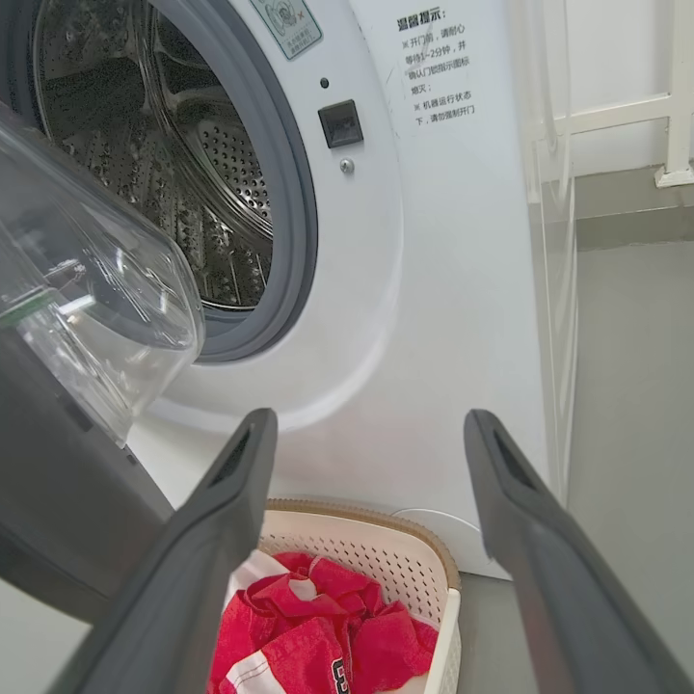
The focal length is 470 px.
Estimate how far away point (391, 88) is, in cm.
23.7
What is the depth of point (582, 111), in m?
1.053
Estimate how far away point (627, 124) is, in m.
1.026
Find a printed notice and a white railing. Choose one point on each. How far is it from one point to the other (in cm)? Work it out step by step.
Printed notice: at (430, 35), depth ≈ 21.7 cm
White railing: at (687, 99), depth ≈ 92.7 cm
Offset across the image ≈ 77.3 cm
Depth offset = 92.7 − 21.7 = 71.0 cm
Straight-line distance = √(offset across the image² + depth offset²) = √(77.3² + 71.0²) = 105.0 cm
